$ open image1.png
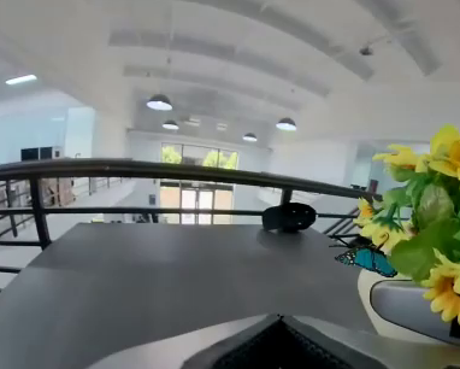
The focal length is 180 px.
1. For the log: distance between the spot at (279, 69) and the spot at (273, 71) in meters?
Estimated: 0.17 m.
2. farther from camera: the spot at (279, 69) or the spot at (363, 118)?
I think the spot at (279, 69).
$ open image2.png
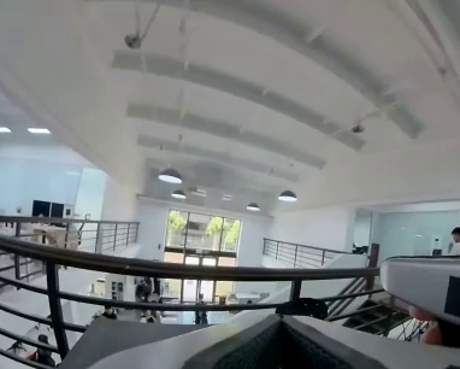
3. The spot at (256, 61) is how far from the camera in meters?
2.72 m from the camera.
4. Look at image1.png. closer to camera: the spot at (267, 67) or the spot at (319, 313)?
The nearer one is the spot at (319, 313).
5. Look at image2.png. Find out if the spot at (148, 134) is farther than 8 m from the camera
No.
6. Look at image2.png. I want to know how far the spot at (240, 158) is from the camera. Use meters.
Depth: 5.57 m.
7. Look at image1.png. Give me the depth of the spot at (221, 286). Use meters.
About 0.44 m.
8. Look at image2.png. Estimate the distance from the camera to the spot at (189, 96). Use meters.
Roughly 3.62 m.
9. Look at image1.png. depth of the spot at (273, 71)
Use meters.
It's about 4.18 m away.
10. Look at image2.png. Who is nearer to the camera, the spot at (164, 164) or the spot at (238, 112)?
It looks like the spot at (238, 112) is nearer.
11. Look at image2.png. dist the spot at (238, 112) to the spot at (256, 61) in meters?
It's about 1.31 m.
